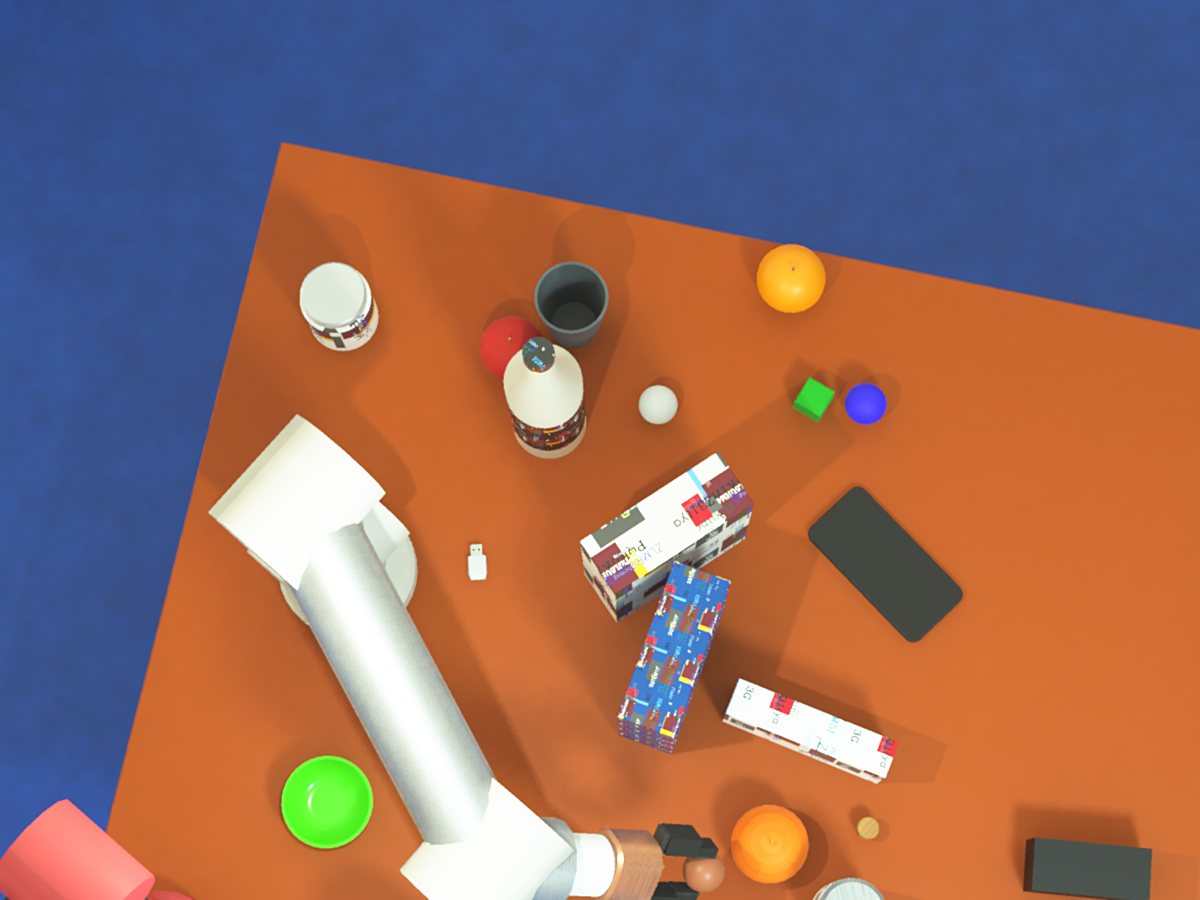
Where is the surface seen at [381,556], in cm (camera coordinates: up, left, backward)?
(-10.1, 20.7, -230.7)

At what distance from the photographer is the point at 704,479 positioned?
2.306 metres

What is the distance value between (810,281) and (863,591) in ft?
1.053

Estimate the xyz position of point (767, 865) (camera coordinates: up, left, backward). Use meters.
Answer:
(-0.404, -0.163, -2.372)

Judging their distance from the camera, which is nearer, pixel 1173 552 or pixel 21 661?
pixel 1173 552

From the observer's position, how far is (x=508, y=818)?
213.2 cm

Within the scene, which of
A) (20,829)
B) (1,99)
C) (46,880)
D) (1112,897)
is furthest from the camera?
(1,99)

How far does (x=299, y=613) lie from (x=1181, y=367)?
0.943 metres

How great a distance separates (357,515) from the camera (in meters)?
2.128

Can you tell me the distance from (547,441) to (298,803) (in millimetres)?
440

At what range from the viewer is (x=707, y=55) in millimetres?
3469

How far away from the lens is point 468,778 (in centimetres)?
213.7

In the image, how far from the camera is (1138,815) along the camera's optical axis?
2441mm

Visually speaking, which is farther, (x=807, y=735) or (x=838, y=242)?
(x=838, y=242)

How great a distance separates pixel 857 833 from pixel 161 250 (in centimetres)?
147.5

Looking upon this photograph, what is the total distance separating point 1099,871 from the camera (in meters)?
2.375

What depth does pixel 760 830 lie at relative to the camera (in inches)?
93.52

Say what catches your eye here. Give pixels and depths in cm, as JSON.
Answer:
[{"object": "block", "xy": [813, 399], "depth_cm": 250.0}, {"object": "cup", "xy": [571, 303], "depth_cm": 255.2}]
